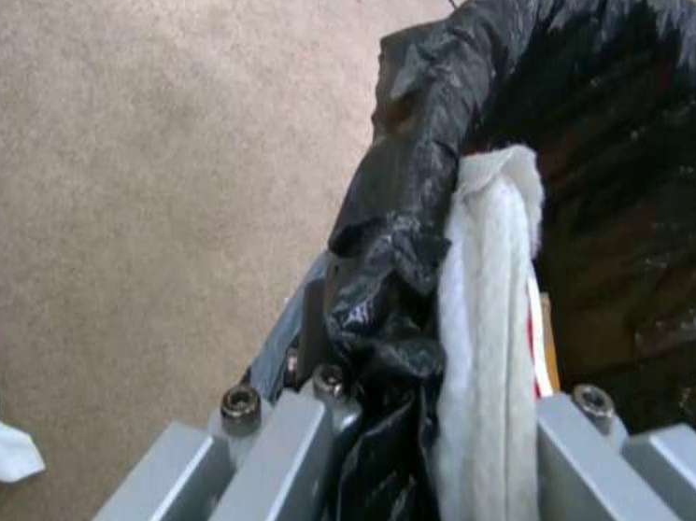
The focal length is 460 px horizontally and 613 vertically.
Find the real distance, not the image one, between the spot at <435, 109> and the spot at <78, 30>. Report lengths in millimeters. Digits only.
669

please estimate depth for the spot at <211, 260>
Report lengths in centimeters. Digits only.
57.3

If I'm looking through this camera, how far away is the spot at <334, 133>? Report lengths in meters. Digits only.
0.829

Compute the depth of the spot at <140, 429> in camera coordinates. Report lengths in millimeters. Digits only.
443

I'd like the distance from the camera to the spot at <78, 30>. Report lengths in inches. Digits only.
24.5

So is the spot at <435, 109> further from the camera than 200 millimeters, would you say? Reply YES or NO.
NO.

